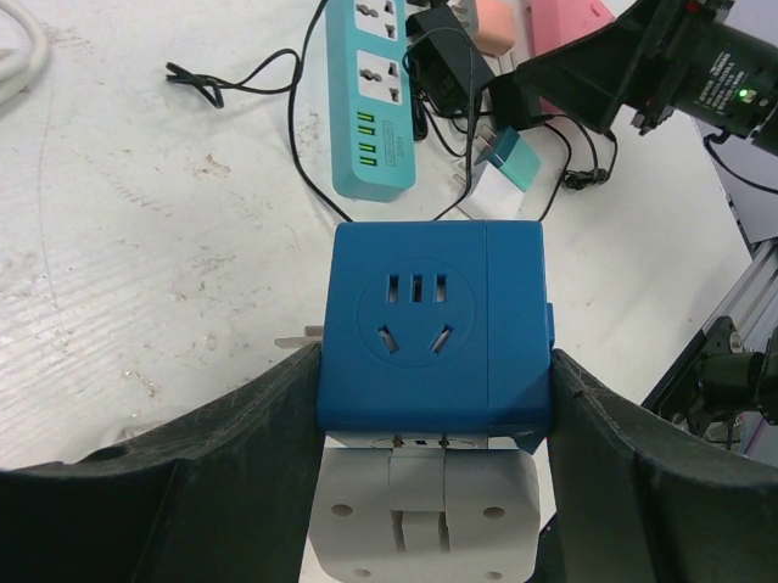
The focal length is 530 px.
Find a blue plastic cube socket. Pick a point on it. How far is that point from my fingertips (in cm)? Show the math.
Where the fingertips would meet: pixel (436, 357), depth ≈ 14.9 cm
Blue plastic cube socket: pixel (430, 279), depth ≈ 13.9 cm
Ahead = object depth - fingertip depth = 13.9 - 14.9 = -1.0 cm
Right of the fingertips ≈ -0.1 cm
Down from the fingertips ≈ -2.2 cm
Straight-line distance = √(ahead² + right² + down²) = √((-1.0)² + (-0.1)² + (-2.2)²) = 2.4 cm
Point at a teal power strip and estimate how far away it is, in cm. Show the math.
Position in the image: (369, 93)
Edges: (330, 101), (409, 98)
Size in pixels = √((409 - 330)² + (101 - 98)²) = 79 px
Real size ≈ 5.5 cm
Distance = focal length · real size / size in pixels = 530 · 5.5 / 79 = 36.9 cm
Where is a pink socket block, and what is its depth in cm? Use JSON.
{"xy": [563, 23], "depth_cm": 48.0}
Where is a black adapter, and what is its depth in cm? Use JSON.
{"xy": [437, 59], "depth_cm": 39.8}
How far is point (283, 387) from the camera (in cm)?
11.0
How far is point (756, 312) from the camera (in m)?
0.699
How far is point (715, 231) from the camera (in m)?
0.670
